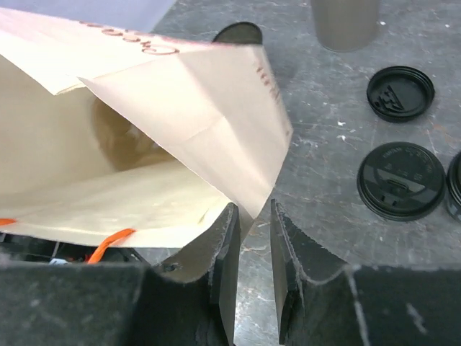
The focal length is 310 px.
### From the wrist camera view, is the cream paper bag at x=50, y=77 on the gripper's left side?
yes

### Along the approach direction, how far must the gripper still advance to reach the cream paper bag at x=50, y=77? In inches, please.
1.6

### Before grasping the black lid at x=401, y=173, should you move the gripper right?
yes

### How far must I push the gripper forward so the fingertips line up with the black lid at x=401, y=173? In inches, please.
5.0

